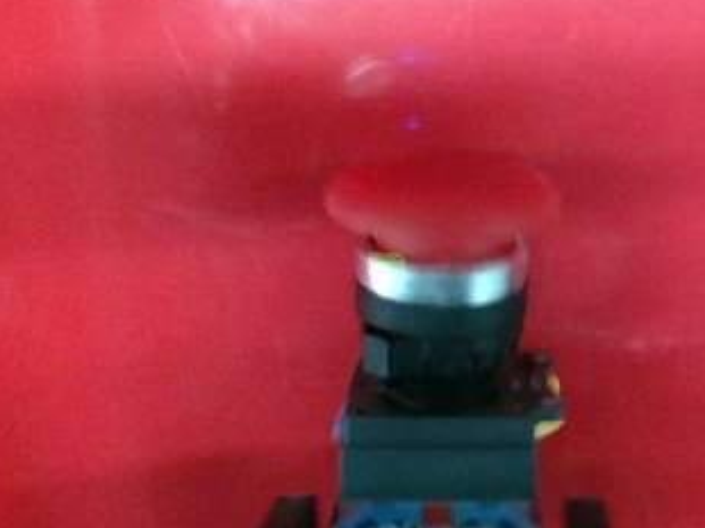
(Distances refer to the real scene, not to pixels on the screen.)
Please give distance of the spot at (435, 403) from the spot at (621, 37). 74 mm.
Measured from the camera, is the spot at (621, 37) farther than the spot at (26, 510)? No.
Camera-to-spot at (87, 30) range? 163 mm.
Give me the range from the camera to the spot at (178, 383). 179 mm.
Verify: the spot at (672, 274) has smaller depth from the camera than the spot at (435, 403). No.
